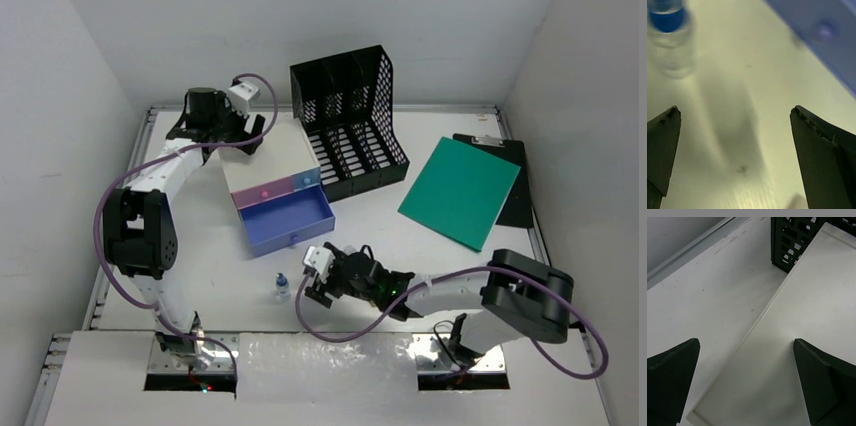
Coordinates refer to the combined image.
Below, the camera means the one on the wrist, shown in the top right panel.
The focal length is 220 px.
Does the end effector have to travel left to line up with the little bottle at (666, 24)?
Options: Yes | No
Yes
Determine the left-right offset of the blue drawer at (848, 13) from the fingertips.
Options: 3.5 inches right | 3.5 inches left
3.5 inches right
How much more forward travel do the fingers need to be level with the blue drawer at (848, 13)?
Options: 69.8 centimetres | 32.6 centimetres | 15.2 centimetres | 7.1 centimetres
7.1 centimetres
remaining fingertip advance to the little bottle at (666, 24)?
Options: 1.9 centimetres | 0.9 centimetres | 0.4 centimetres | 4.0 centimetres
1.9 centimetres
